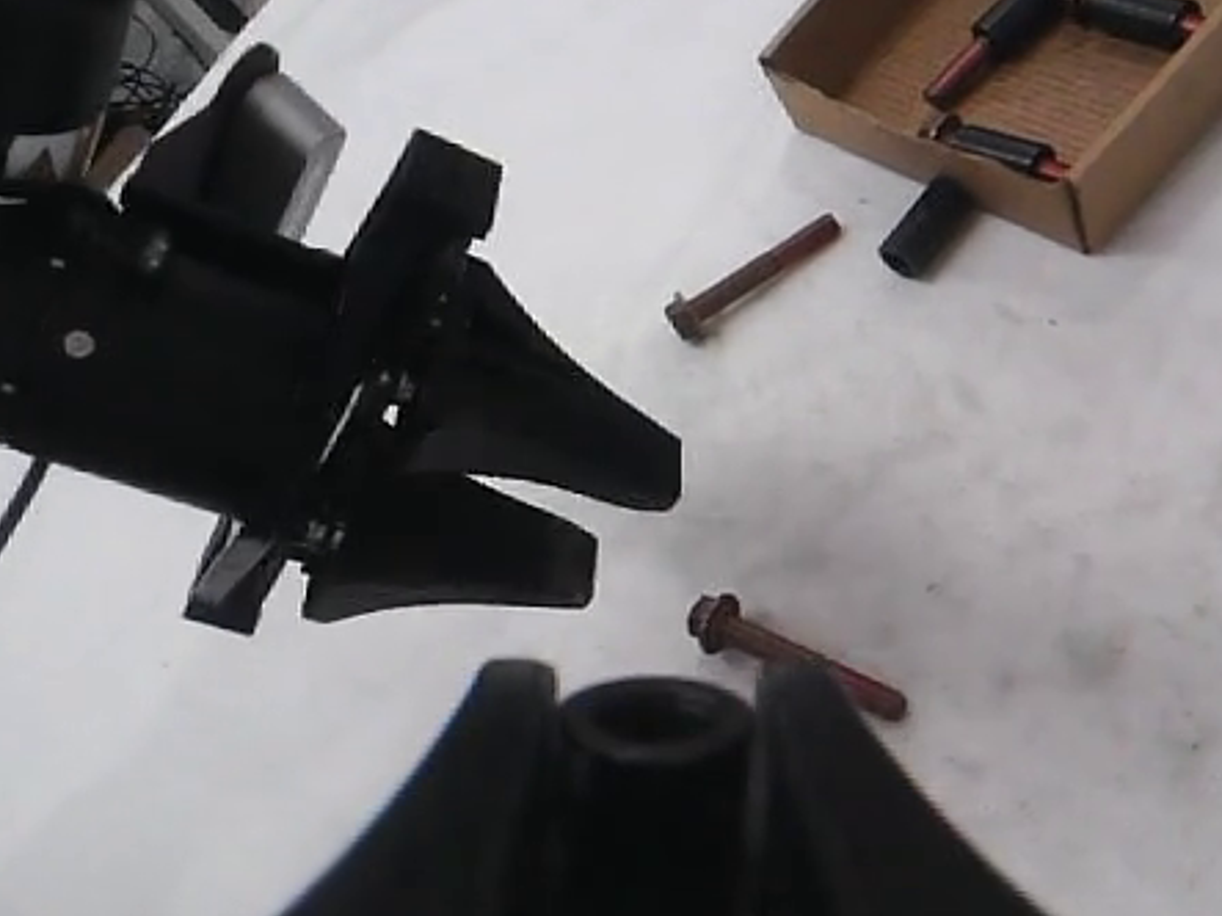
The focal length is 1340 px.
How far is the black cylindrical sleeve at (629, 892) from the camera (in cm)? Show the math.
True size: about 1.5 cm
Endpoints: (560, 891), (747, 895)
Apparent size = sqrt((747 - 560)^2 + (895 - 891)^2) = 187 px
Distance from the camera = focal length * true size / apparent size = 1340 * 1.5 / 187 = 10.7 cm
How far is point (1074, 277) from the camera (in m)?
0.461
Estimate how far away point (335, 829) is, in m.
0.471
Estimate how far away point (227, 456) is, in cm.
29.1
